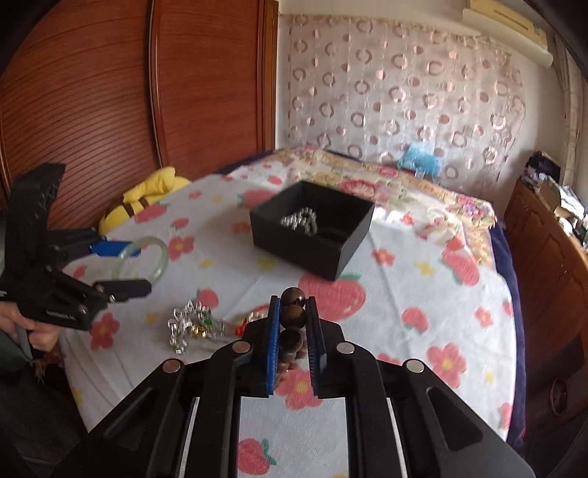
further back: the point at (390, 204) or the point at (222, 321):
the point at (390, 204)
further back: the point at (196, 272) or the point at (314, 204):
the point at (314, 204)
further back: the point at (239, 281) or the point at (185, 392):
the point at (239, 281)
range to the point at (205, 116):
920 millimeters
